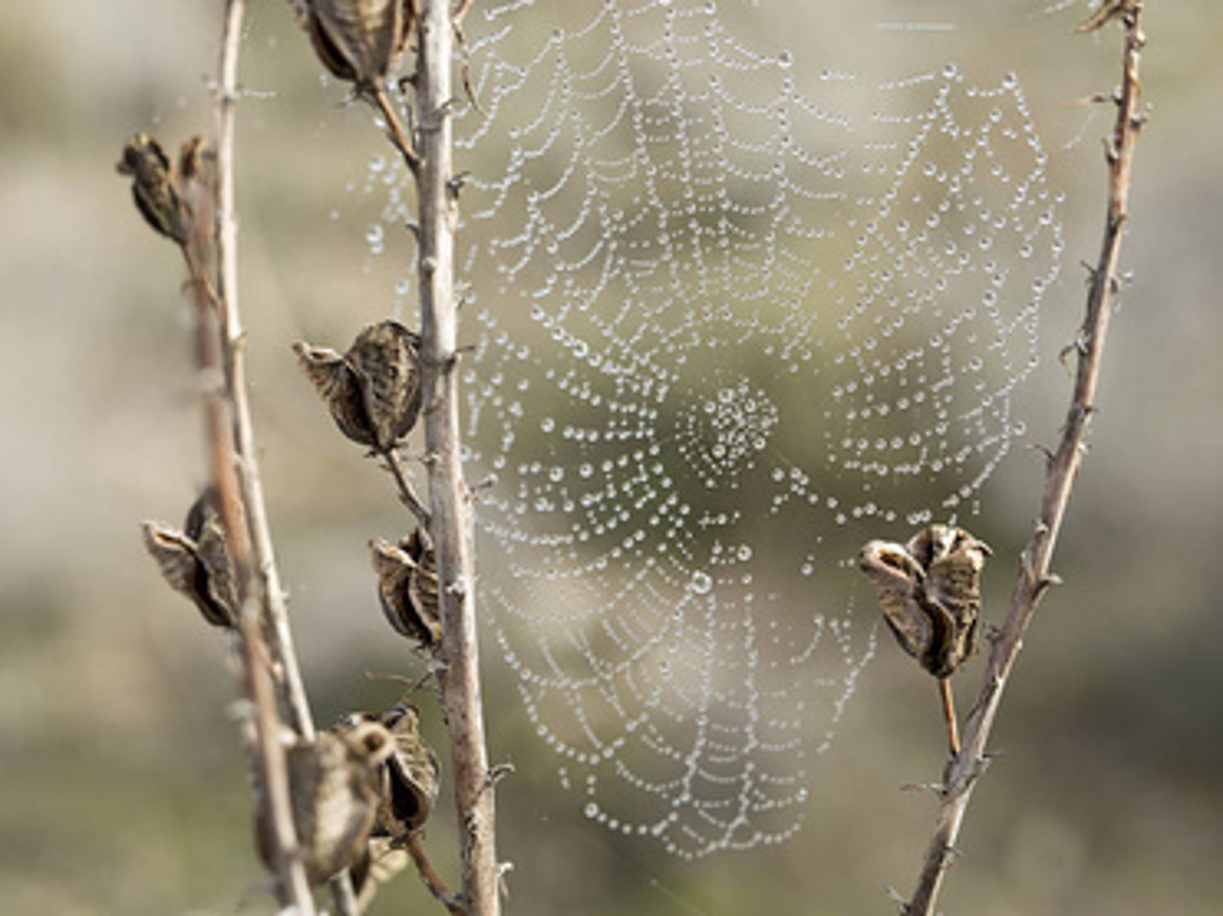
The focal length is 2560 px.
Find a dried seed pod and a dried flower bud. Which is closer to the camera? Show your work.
Dried seed pod: at (931, 601), depth: about 24.4 cm
Dried flower bud: at (331, 799), depth: about 20.5 cm
Depths: 20.5 < 24.4
Closer to the camera: dried flower bud
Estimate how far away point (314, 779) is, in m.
0.205
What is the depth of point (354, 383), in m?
0.241
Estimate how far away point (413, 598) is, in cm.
25.1
